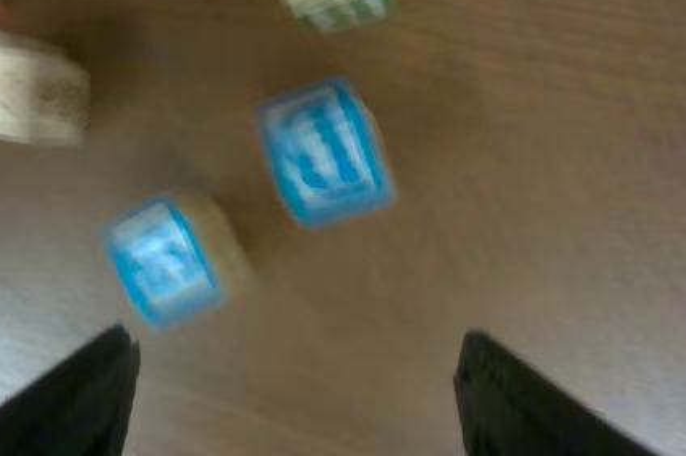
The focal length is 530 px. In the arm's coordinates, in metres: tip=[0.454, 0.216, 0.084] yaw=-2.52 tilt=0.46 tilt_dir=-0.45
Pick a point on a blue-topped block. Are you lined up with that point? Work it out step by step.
Blue-topped block: at (317, 130)
Spot straight below the gripper: (355, 256)
Gap right in the image ~ -0.007 m
Gap up in the image ~ 0.043 m
Image right, in the arm's axes = (cos(yaw), sin(yaw)) = (cos(-2.52), sin(-2.52)) = (-0.813, -0.582)
Image up, in the arm's axes = (-sin(yaw), cos(yaw)) = (0.582, -0.813)
Move = gap right * image right + gap up * image up = -0.007 * (-0.813, -0.582) + 0.043 * (0.582, -0.813) = (0.031, -0.031) m
Target = tip + move = (0.454, 0.216) + (0.031, -0.031) = (0.485, 0.185) m
Distance to move = sqrt(0.031**2 + (-0.031)**2) = 0.044 m
Lined up (within 0.02 m)? 0.044 >= 0.02, so no
